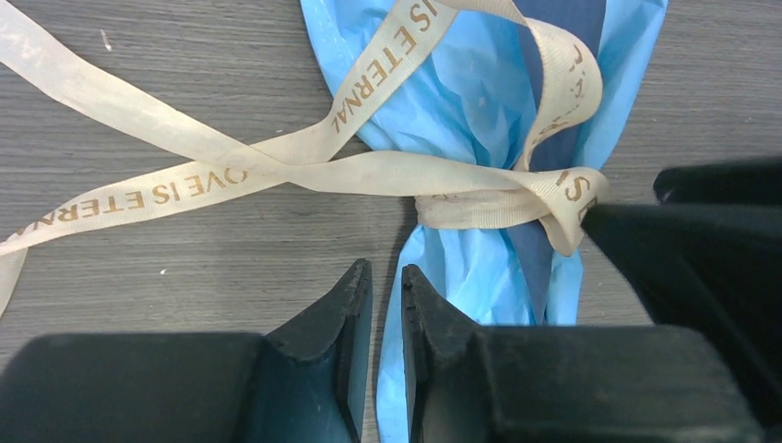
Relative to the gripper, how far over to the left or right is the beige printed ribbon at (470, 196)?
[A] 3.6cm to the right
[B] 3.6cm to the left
[A]
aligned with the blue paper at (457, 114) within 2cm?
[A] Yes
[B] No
[B]
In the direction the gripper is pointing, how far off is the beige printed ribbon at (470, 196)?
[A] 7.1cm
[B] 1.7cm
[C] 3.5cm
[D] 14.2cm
[C]
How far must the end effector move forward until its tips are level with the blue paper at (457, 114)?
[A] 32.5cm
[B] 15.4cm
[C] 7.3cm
[C]
